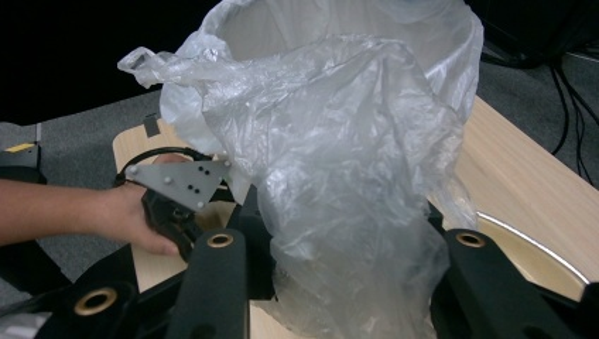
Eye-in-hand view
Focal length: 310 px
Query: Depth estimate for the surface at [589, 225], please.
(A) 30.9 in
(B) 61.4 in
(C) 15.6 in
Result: C
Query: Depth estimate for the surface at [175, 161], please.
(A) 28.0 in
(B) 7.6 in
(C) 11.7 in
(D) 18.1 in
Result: C
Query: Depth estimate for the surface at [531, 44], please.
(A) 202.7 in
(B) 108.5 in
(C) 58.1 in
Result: C
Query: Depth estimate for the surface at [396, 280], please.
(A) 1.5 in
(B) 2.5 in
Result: B
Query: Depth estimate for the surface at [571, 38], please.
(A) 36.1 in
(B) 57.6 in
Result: B
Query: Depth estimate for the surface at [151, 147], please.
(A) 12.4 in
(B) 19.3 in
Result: B
